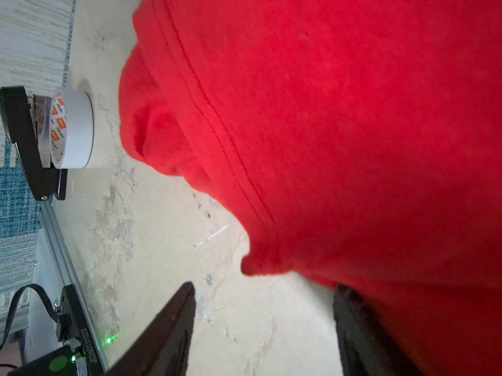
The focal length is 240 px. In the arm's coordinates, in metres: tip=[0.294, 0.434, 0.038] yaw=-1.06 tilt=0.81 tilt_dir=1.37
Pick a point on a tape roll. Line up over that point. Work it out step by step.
Tape roll: at (73, 124)
Going straight down, the gripper lands at: (293, 277)
Error right in the image ≈ -0.273 m
Error up in the image ≈ 0.096 m
Image right, in the arm's axes = (cos(yaw), sin(yaw)) = (cos(-1.06), sin(-1.06)) = (0.489, -0.872)
Image up, in the arm's axes = (-sin(yaw), cos(yaw)) = (0.872, 0.489)
Move = error right × image right + error up × image up = -0.273 × (0.489, -0.872) + 0.096 × (0.872, 0.489) = (-0.050, 0.285) m
Goal = tip + move = (0.294, 0.434) + (-0.050, 0.285) = (0.244, 0.719) m
Distance to move = √((-0.050)² + 0.285²) = 0.289 m
Lined up to begin with (within 0.02 m)? 0.289 ≥ 0.02, so no
